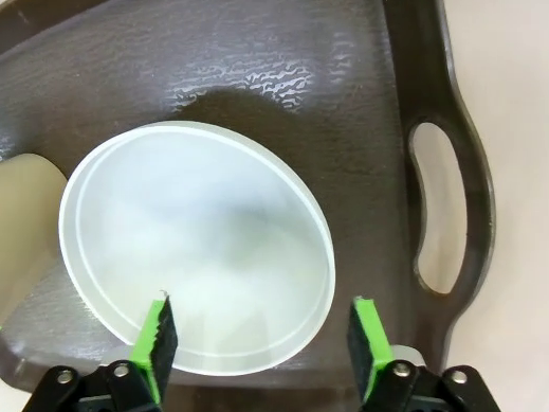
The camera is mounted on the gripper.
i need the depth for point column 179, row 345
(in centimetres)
17 centimetres from the camera.
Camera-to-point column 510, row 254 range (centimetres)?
Approximately 18 centimetres.
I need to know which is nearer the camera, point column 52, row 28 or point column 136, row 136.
Point column 136, row 136.
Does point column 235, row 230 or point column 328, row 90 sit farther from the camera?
Point column 235, row 230 is farther.
